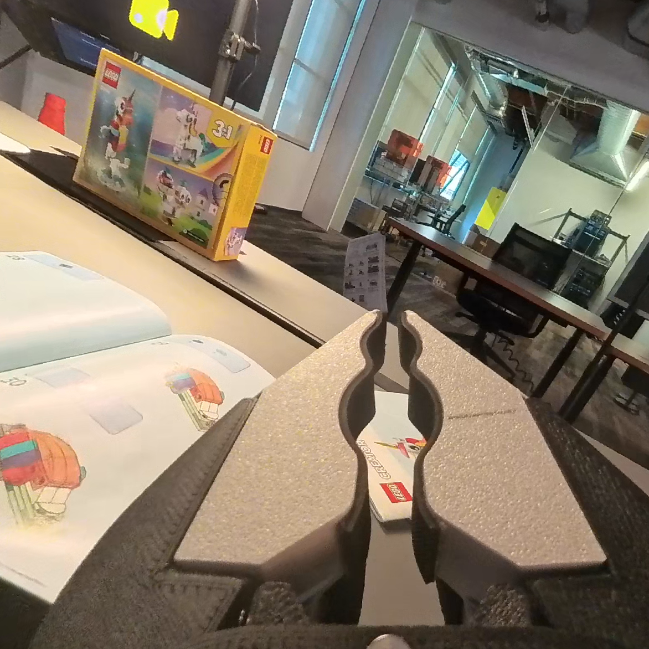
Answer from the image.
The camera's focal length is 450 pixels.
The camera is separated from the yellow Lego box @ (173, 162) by 50 centimetres.
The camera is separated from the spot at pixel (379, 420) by 31 centimetres.
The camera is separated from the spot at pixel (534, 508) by 7 centimetres.
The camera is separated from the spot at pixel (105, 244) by 43 centimetres.
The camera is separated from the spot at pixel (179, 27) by 182 centimetres.
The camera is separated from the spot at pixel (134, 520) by 7 centimetres.
